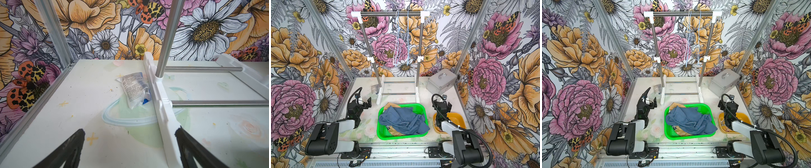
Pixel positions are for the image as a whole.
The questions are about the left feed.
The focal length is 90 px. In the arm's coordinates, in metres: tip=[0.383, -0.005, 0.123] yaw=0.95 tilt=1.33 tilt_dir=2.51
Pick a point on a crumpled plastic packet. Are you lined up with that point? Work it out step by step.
Crumpled plastic packet: at (135, 88)
Spot straight below the gripper: (129, 164)
Offset right in the image ~ 0.016 m
Offset up in the image ~ 0.156 m
Image right, in the arm's axes = (cos(yaw), sin(yaw)) = (cos(0.95), sin(0.95)) = (0.582, 0.813)
Image up, in the arm's axes = (-sin(yaw), cos(yaw)) = (-0.813, 0.582)
Move = offset right * image right + offset up * image up = 0.016 * (0.582, 0.813) + 0.156 * (-0.813, 0.582) = (-0.118, 0.104) m
New position = tip + move = (0.383, -0.005) + (-0.118, 0.104) = (0.265, 0.099) m
Length of the move = sqrt((-0.118)**2 + 0.104**2) = 0.157 m
Lined up (within 0.02 m)? 0.157 >= 0.02, so no
